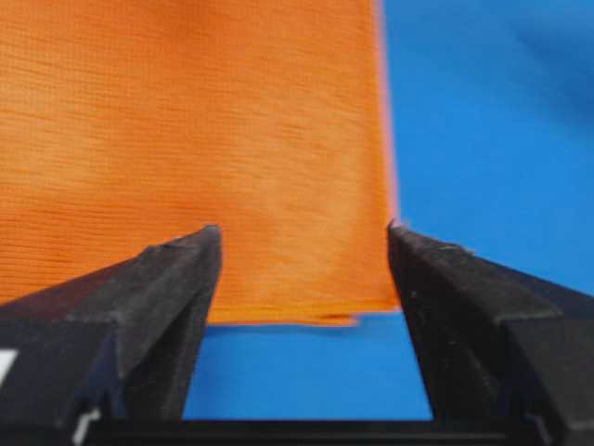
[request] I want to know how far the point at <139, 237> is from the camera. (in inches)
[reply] 7.9in
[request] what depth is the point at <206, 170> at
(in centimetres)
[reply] 21.1cm
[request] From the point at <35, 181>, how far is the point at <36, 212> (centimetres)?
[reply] 1.0cm
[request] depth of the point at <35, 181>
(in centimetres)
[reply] 19.4cm
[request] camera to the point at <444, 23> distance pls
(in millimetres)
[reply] 249mm
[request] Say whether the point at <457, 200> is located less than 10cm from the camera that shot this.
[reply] no
